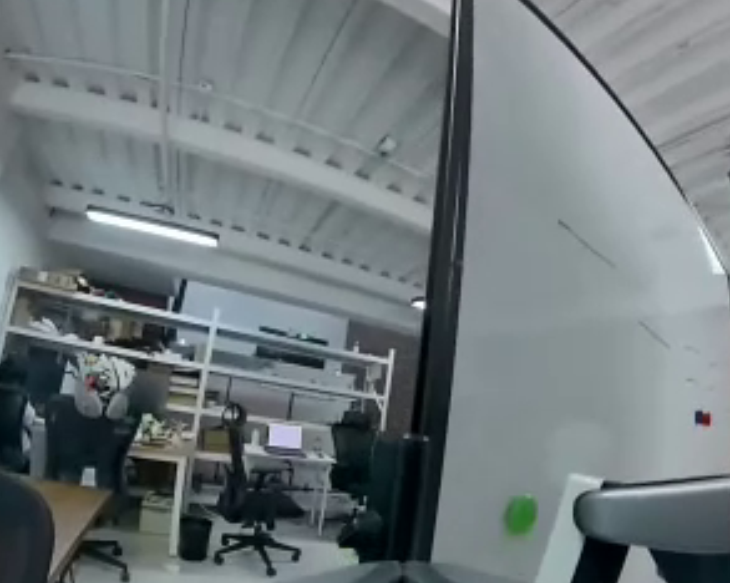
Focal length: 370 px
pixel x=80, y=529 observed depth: 79 cm
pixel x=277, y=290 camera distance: 464 cm
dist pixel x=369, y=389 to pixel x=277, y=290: 170 cm
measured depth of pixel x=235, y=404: 283 cm
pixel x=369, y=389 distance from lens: 467 cm
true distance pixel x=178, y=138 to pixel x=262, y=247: 200 cm
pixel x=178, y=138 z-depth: 253 cm
